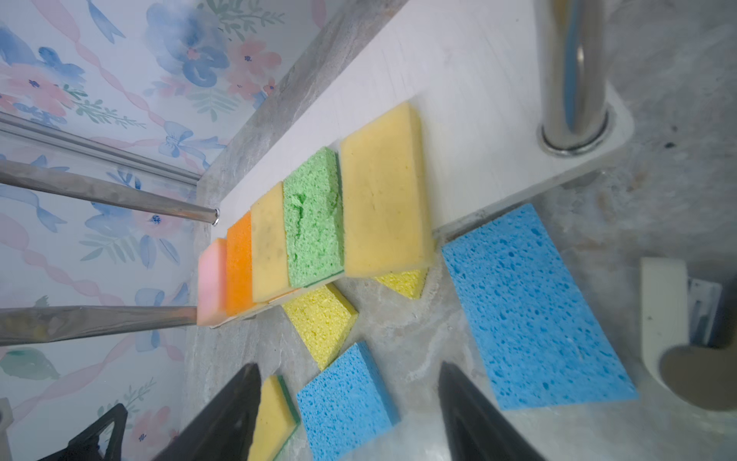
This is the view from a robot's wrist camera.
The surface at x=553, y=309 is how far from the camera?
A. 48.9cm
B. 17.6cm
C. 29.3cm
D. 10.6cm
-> B
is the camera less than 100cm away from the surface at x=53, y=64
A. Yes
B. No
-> A
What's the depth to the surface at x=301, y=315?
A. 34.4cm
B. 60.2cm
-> A
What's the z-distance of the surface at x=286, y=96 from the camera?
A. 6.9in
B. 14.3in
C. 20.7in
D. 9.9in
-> C
